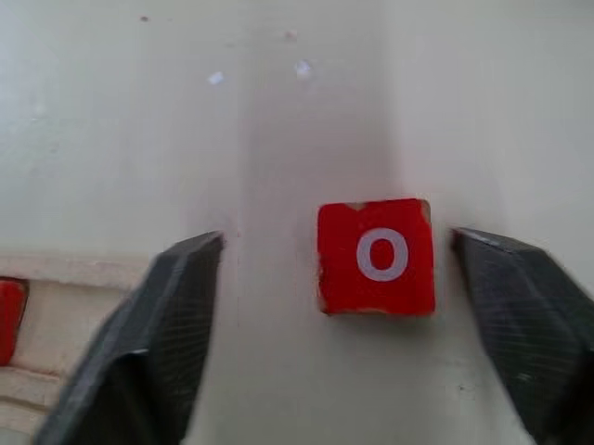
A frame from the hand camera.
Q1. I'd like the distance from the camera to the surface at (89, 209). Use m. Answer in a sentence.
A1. The surface at (89, 209) is at a depth of 0.132 metres.

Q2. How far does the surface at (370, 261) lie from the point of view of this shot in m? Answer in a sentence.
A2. The surface at (370, 261) has a depth from the camera of 0.093 metres.

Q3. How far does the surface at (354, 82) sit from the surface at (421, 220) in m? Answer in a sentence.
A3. Measured point to point, the surface at (421, 220) and the surface at (354, 82) are 0.053 metres apart.

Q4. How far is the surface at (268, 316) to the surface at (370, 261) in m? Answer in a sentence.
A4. The surface at (268, 316) and the surface at (370, 261) are 0.035 metres apart.

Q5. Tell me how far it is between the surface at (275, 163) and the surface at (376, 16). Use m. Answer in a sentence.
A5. The real-world distance between the surface at (275, 163) and the surface at (376, 16) is approximately 0.059 metres.

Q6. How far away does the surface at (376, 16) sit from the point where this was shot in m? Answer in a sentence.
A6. The camera sees the surface at (376, 16) at a depth of 0.118 metres.

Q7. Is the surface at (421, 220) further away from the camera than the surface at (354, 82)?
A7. No

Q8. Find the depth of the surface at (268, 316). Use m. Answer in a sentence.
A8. From the viewpoint of this photo, the surface at (268, 316) is 0.107 metres away.

